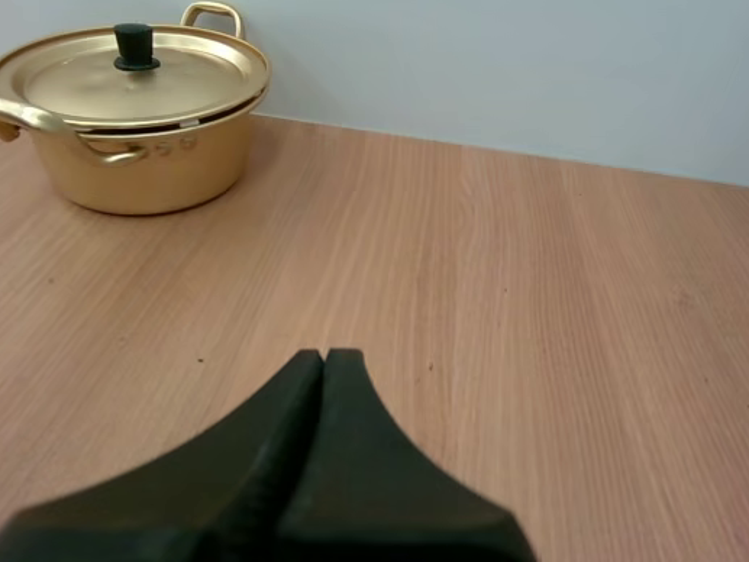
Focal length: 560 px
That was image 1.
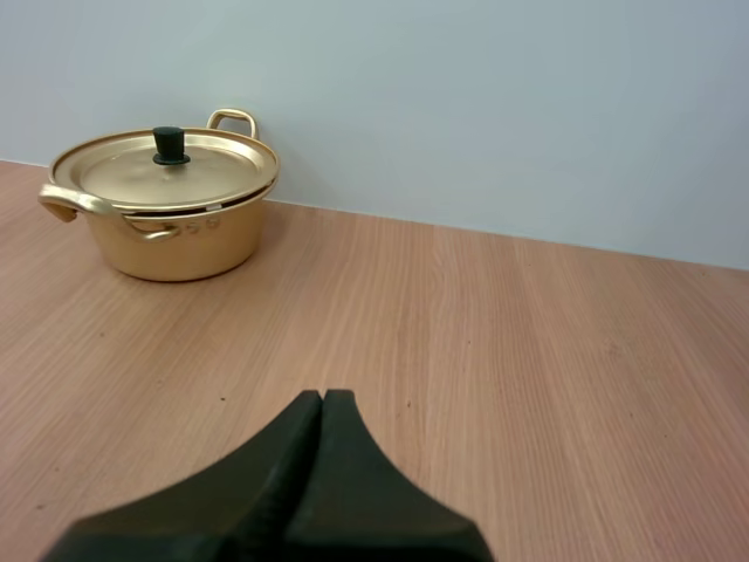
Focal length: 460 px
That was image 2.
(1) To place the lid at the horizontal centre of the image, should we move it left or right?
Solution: right
